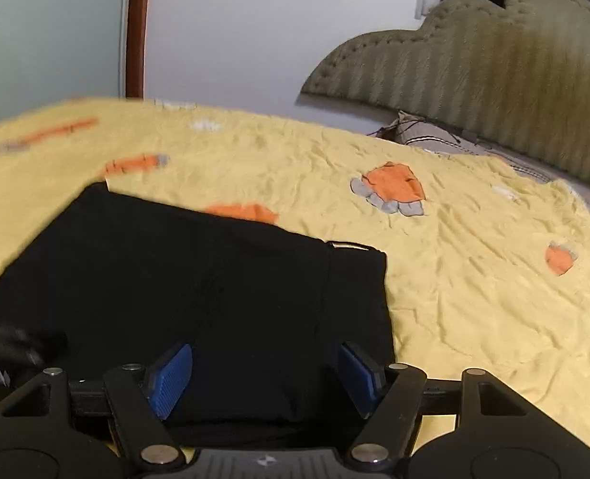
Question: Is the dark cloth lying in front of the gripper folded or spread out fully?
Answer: Folded

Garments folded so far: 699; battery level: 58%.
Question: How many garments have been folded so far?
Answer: 699 garments have been folded so far.

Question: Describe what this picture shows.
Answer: A gripper with blue-padded fingers faces a folded black cloth on a bed with a yellow patterned cover and a padded headboard behind.

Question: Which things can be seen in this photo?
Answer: A black folded cloth, a yellow bedspread with orange and grey patches, a padded headboard, a pale wall and a black gripper with blue pads.

Question: depth of the olive padded headboard at pixel (x=486, y=51)
Answer in centimeters.
Answer: Around 102.9 centimetres

